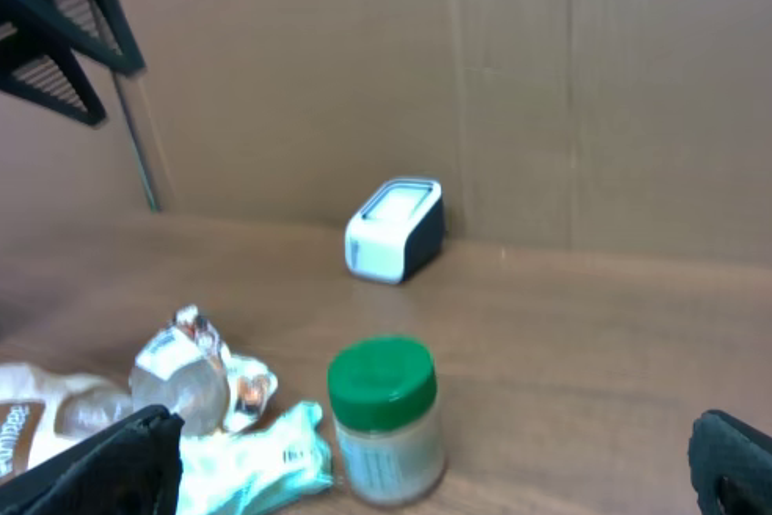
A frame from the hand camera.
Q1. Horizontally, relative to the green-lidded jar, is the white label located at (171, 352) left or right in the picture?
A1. Left

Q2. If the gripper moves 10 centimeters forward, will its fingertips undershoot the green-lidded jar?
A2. Yes

